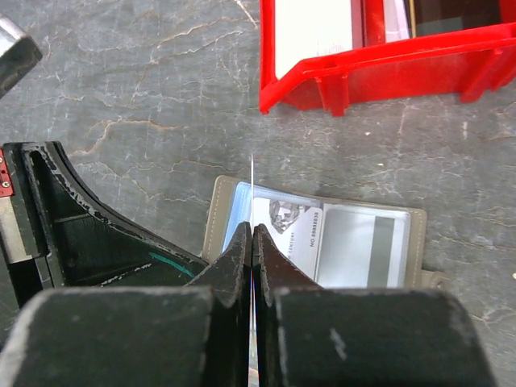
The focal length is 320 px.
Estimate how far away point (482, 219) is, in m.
0.212
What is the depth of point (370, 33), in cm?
24.7
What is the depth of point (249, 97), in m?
0.276
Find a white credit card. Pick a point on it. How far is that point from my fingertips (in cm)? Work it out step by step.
Where the fingertips would meet: at (252, 232), depth: about 14.9 cm
White credit card: at (312, 28), depth: about 20.5 cm
Ahead = object depth - fingertip depth = 20.5 - 14.9 = 5.6 cm
Right of the fingertips: about 3.8 cm
Down from the fingertips: about -12.6 cm
Distance = sqrt(ahead^2 + right^2 + down^2) = sqrt(5.6^2 + 3.8^2 + (-12.6)^2) = 14.3 cm
